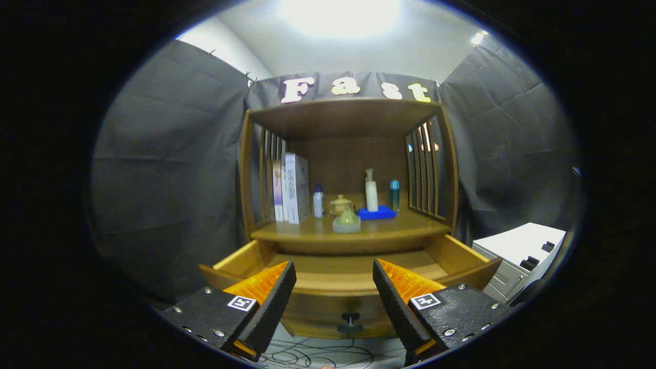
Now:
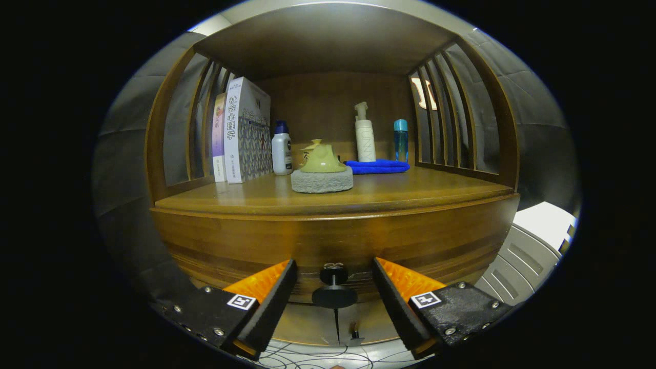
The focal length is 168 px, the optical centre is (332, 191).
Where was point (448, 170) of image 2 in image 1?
[423, 214]
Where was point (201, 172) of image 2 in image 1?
[269, 215]
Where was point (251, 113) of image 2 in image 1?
[300, 179]
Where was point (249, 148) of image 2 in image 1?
[301, 202]
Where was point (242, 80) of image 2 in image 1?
[294, 156]
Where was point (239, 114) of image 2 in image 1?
[296, 182]
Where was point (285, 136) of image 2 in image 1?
[321, 194]
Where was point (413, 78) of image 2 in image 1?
[407, 139]
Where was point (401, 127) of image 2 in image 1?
[394, 186]
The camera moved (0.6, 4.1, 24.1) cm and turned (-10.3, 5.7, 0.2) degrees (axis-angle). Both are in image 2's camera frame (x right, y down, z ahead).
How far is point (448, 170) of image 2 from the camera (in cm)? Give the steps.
In image 1: (423, 214)
Lens distortion: too large to triangulate
Depth ≈ 30.2 cm
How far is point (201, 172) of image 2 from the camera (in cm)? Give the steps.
In image 1: (269, 215)
Lens distortion: too large to triangulate
Depth ≈ 26.3 cm
